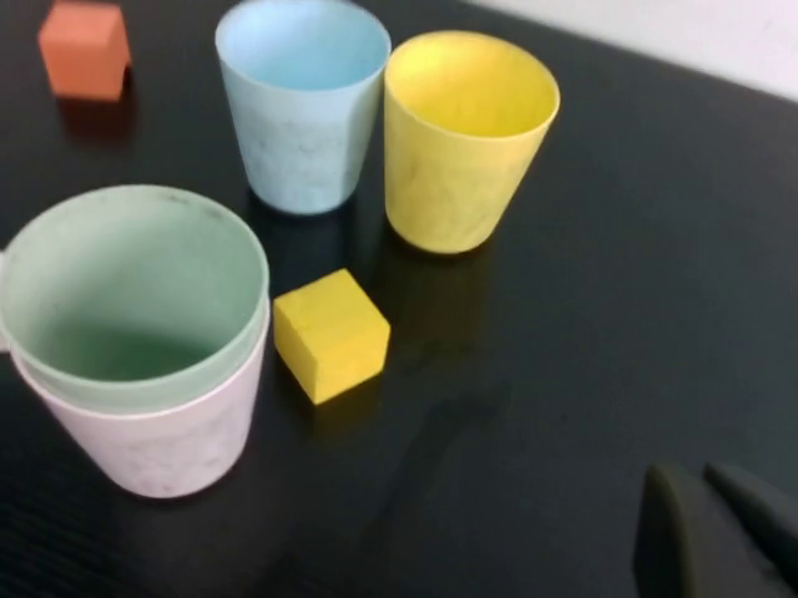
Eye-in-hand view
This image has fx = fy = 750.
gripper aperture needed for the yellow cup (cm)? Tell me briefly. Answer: 7.1 centimetres, roughly.
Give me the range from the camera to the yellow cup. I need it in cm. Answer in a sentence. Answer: I'd say 31.9 centimetres.
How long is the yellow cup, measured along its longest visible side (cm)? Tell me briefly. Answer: Approximately 10.5 centimetres.
